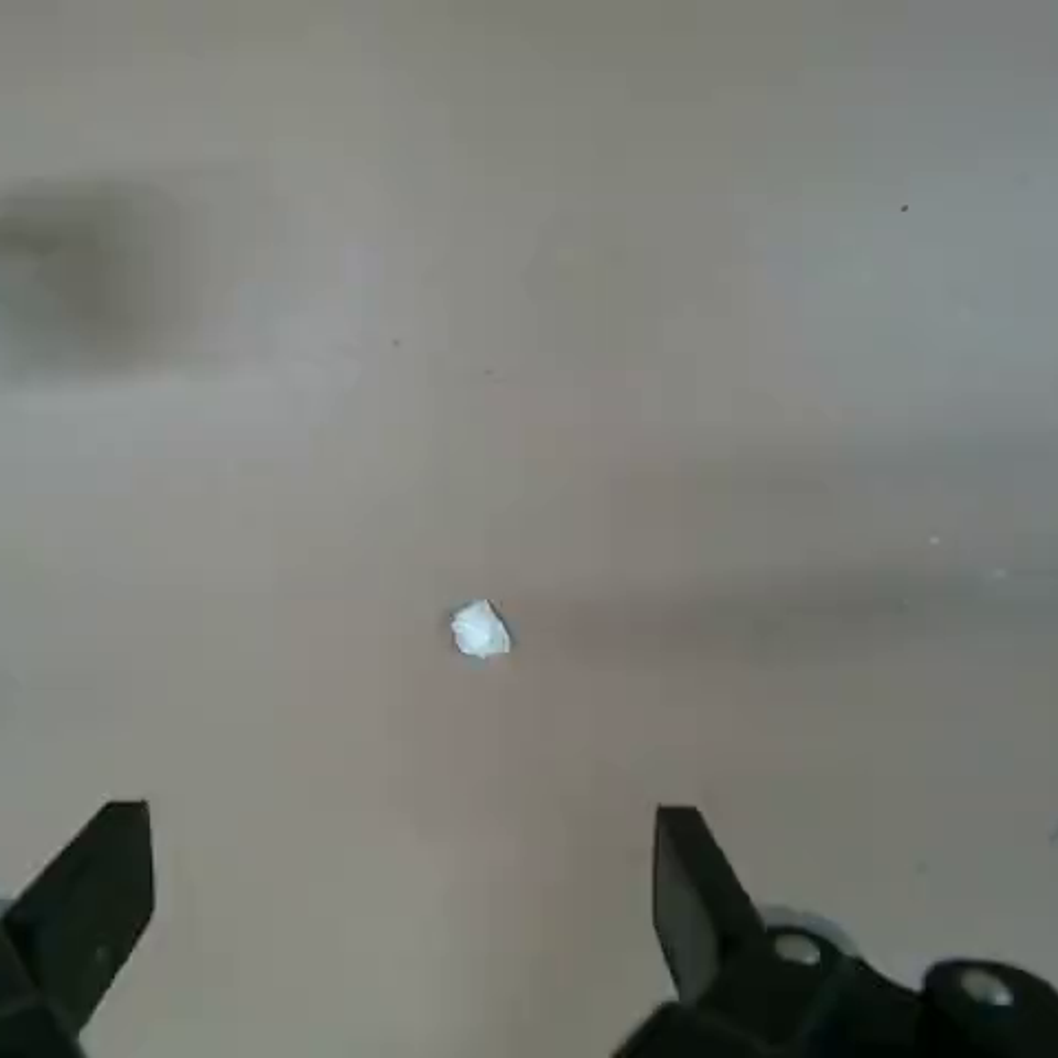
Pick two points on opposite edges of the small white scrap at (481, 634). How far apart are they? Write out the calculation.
True size: about 3.3 cm
Edge pixels: (471, 604), (488, 655)
Size in pixels = sqrt((488 - 471)^2 + (655 - 604)^2) = 54 px
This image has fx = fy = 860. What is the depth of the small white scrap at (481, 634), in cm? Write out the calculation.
Distance from the camera = focal length * true size / size in pixels = 860 * 3.3 / 54 = 52.6 cm
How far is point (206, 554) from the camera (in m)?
0.537
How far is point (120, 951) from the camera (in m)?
0.130
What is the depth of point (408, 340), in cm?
50.7
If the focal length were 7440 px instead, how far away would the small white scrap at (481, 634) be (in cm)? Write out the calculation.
Distance from the camera = focal length * true size / size in pixels = 7440 * 3.3 / 54 = 454.7 cm
